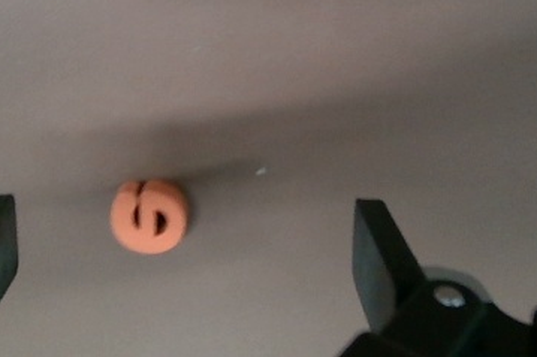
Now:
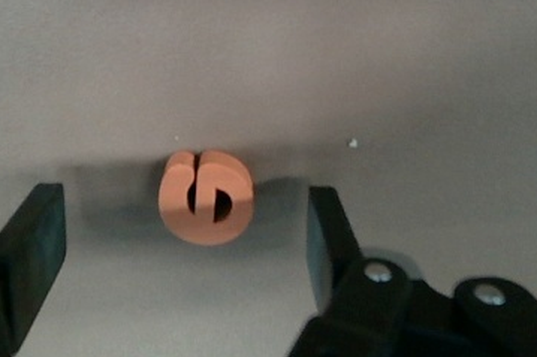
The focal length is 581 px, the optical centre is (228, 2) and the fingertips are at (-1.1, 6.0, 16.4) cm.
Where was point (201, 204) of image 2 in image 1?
[144, 222]
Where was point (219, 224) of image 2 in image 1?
[159, 236]
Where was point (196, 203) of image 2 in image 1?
[140, 221]
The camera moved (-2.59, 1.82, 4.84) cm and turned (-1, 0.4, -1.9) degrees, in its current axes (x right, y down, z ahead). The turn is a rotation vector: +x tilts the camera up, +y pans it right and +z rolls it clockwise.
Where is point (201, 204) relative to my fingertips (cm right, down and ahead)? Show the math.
Same point in image 1: (144, 222)
Lens distortion: small
Without the rotation = (144, 222) rotated by (1, -0.4, 1.9) degrees = (133, 208)
Parallax in x = 133 − 201 = -68 px
Pixels from centre = 133 − 228 = -95 px
Depth = (focal length × move right − pixels from centre × move ahead) ÷ parallax = (581 × (-2.59) − (-95) × 4.84) ÷ (-68) = (-1504.79 − (-459.8)) ÷ (-68) = -1044.99 ÷ (-68) = 15.4 cm
Right of the camera = (x − centre x) × depth ÷ focal length = (201 − 228) × 15.4 ÷ 581 = -0.7 cm
Down from the camera = (y − centre y) × depth ÷ focal length = (204 − 2) × 15.4 ÷ 581 = 5.4 cm
Offset = (right, down, depth) − fingertips = (-0.7, 5.4, 15.4) − (-1.1, 6.0, 16.4) = (0.4, -0.6, -1.0) cm
Is that point where the fingertips would close? yes
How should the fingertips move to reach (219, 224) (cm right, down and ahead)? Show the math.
Same point in image 1: (159, 236)
Lens distortion: small
Without the rotation = (159, 236) rotated by (1, -0.4, 1.9) degrees = (148, 222)
Parallax in x = 148 − 219 = -71 px
Pixels from centre = 148 − 228 = -80 px
Depth = (focal length × move right − pixels from centre × move ahead) ÷ parallax = (581 × (-2.59) − (-80) × 4.84) ÷ (-71) = (-1504.79 − (-387.2)) ÷ (-71) = -1117.59 ÷ (-71) = 15.7 cm
Right of the camera = (x − centre x) × depth ÷ focal length = (219 − 228) × 15.7 ÷ 581 = -0.2 cm
Down from the camera = (y − centre y) × depth ÷ focal length = (224 − 2) × 15.7 ÷ 581 = 6.0 cm
Offset = (right, down, depth) − fingertips = (-0.2, 6.0, 15.7) − (-1.1, 6.0, 16.4) = (0.9, 0.0, -0.7) cm
Is that point where the fingertips would close? yes
